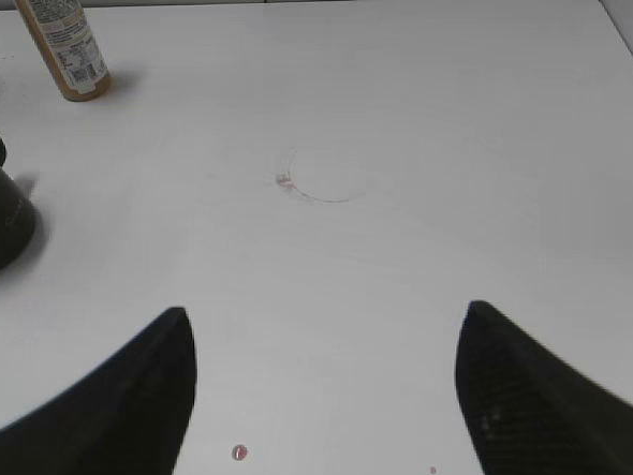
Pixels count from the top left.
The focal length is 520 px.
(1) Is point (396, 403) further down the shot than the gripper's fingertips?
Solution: yes
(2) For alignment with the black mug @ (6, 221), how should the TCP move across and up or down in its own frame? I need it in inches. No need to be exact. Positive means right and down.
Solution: (-9, 3)
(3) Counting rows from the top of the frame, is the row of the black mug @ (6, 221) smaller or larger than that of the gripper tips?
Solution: smaller
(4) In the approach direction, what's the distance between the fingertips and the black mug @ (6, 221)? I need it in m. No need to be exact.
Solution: 0.26
